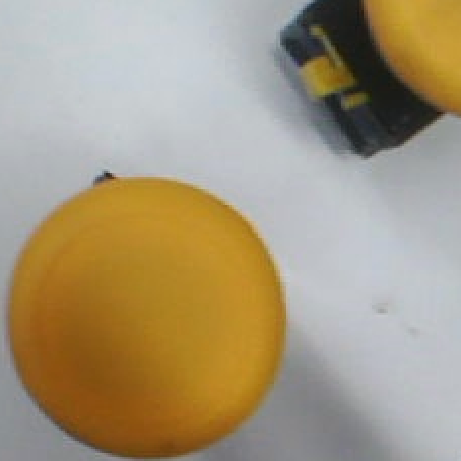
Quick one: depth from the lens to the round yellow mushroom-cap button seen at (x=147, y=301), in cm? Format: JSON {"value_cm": 13.2}
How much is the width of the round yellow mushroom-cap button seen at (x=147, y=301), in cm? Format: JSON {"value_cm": 3.7}
